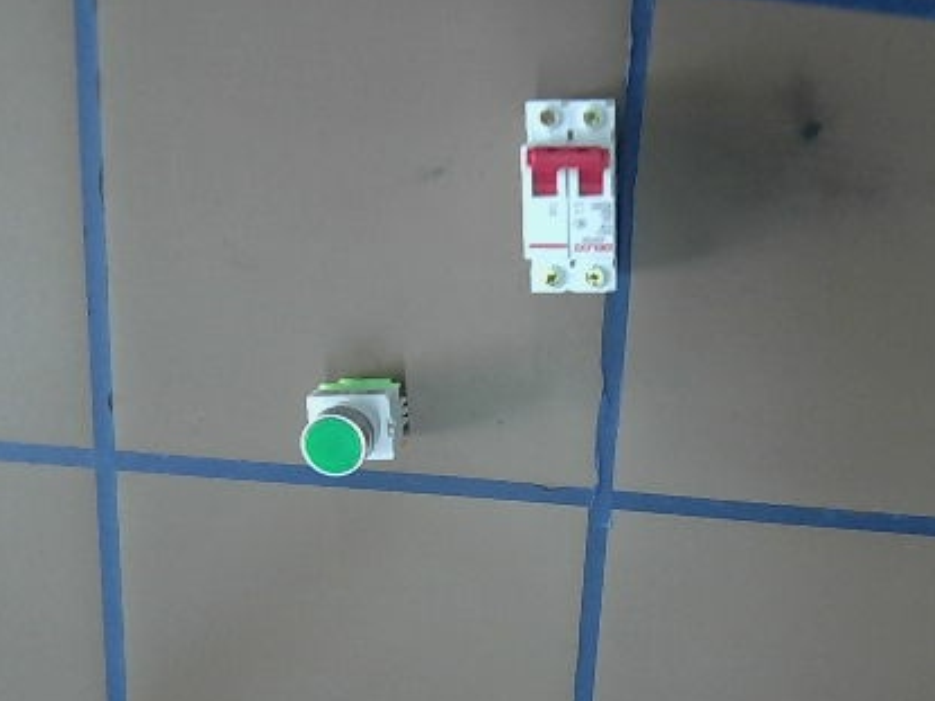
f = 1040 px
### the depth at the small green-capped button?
approximately 43 cm

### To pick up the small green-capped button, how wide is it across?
approximately 3 cm

